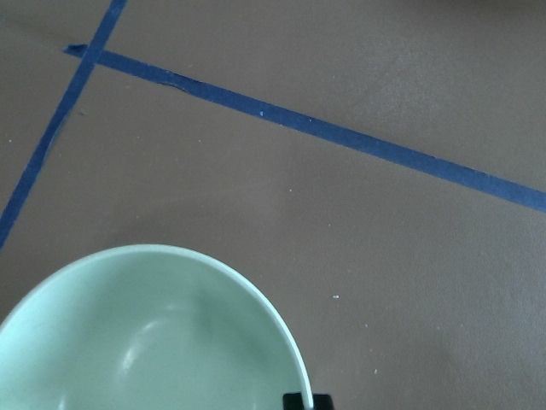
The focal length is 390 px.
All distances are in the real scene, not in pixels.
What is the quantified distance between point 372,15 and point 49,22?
0.655 ft

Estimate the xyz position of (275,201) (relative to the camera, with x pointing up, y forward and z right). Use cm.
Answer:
(0.1, 21.2, 0.1)

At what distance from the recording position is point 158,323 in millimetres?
193

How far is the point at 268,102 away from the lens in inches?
8.82

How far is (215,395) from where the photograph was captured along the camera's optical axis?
19.1 centimetres

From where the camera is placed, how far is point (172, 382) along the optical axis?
0.192 metres

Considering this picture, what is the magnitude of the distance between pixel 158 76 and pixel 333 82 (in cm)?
10.3

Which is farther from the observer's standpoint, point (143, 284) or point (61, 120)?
point (61, 120)

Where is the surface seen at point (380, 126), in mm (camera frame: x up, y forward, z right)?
(42, 216, 58)

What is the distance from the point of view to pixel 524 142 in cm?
20.8

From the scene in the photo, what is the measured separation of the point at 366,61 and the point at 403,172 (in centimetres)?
6.8

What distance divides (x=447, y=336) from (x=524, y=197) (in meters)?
0.082

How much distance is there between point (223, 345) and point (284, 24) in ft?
0.599

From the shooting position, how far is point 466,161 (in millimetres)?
209

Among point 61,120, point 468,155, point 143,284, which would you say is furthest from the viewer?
point 61,120

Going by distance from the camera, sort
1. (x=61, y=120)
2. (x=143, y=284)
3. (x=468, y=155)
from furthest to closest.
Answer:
1. (x=61, y=120)
2. (x=468, y=155)
3. (x=143, y=284)

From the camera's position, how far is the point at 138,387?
0.190m

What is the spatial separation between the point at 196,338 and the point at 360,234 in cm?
9.8

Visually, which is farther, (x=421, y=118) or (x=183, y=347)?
(x=421, y=118)

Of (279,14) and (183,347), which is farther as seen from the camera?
(279,14)

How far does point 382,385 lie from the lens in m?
0.189

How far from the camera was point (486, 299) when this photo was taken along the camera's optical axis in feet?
0.636

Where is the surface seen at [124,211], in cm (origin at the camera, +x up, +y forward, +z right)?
(-0.4, 21.8, -8.3)
